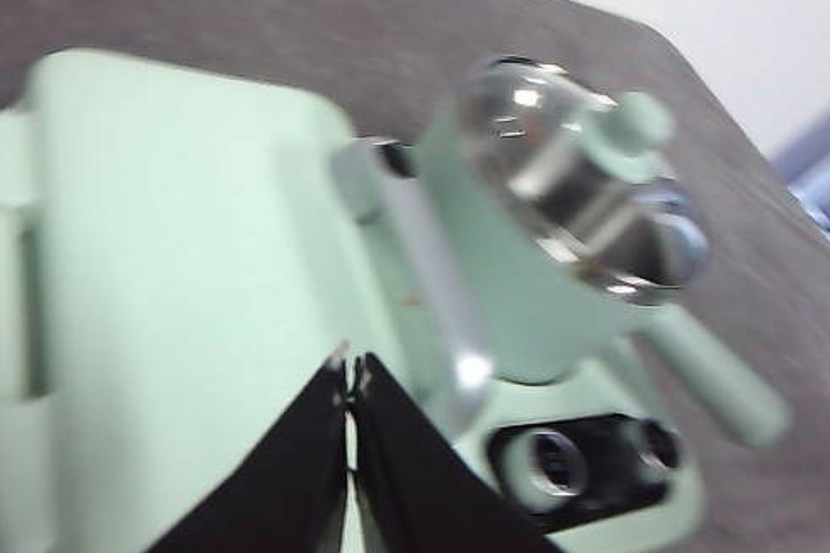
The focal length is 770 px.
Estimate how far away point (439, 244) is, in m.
0.33
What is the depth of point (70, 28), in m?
0.49
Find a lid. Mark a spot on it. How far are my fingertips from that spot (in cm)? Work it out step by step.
Where the fingertips would meet: pixel (357, 380), depth ≈ 12.3 cm
Lid: pixel (570, 159), depth ≈ 37.5 cm
Ahead = object depth - fingertip depth = 37.5 - 12.3 = 25.2 cm
Right of the fingertips ≈ 10.6 cm
Down from the fingertips ≈ -4.7 cm
Total distance = √(ahead² + right² + down²) = √(25.2² + 10.6² + (-4.7)²) = 27.7 cm
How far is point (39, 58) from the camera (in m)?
0.46
